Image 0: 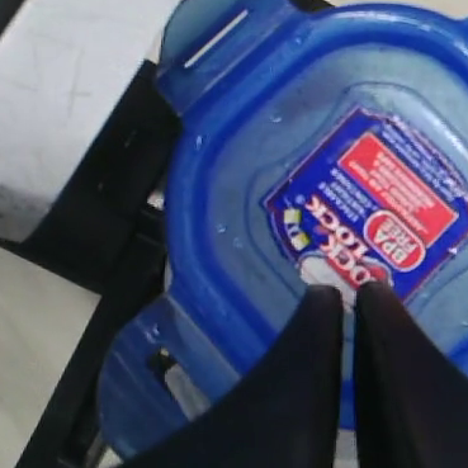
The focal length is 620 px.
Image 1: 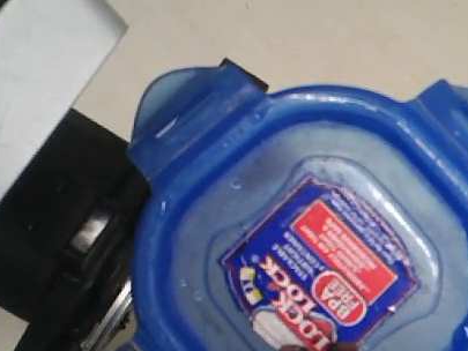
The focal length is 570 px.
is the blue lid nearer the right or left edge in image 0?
right
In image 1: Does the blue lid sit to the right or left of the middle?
right
